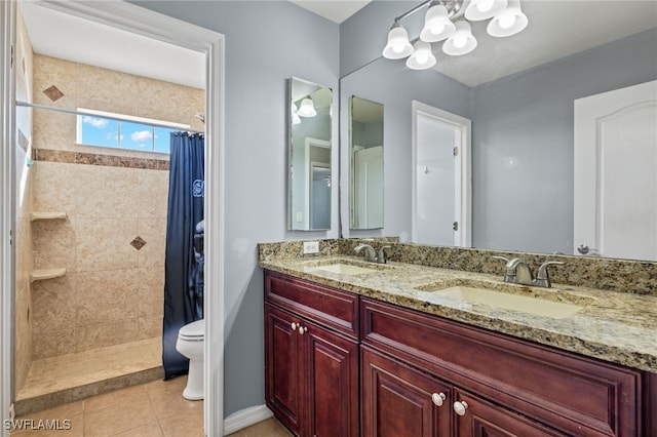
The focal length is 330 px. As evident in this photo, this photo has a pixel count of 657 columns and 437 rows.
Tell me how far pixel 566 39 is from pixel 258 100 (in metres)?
1.50

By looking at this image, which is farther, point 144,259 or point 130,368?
point 144,259

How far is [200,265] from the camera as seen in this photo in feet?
8.74

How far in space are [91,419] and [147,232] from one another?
160cm

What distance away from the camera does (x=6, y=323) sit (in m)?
1.38

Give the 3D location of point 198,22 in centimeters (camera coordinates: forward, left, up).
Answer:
(174, 68, 103)

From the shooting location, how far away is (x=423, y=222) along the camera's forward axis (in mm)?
1876

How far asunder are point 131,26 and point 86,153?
1.73 meters

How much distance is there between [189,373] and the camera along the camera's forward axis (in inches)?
88.6

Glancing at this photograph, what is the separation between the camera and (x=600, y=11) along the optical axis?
1225 mm

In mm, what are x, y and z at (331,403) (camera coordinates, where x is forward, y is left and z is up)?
(1428, -11, -800)

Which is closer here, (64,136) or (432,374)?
(432,374)

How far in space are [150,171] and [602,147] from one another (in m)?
3.30

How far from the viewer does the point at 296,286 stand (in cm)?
167

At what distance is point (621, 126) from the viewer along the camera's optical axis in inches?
46.1

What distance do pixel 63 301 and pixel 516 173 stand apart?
134 inches

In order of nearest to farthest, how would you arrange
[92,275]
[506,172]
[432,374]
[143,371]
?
[432,374] → [506,172] → [143,371] → [92,275]

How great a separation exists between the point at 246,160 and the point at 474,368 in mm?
1516

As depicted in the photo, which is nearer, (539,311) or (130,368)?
(539,311)

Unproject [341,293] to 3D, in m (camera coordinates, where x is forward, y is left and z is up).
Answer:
(1.37, -0.05, -0.31)

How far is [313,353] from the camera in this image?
1.53m

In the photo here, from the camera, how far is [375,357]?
123 centimetres

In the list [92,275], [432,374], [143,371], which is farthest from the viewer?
[92,275]
